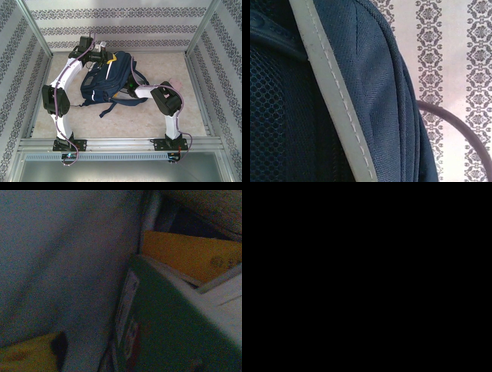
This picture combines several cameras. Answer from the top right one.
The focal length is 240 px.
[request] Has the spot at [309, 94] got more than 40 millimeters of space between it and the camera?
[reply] yes
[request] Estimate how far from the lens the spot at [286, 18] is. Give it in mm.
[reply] Approximately 97 millimeters.
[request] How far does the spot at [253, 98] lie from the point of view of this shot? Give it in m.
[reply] Roughly 0.086 meters from the viewpoint.
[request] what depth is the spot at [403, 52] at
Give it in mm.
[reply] That's 722 millimeters.
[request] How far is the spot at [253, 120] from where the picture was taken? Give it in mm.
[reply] 86 millimeters or so.
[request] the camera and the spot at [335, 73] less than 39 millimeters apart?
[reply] no
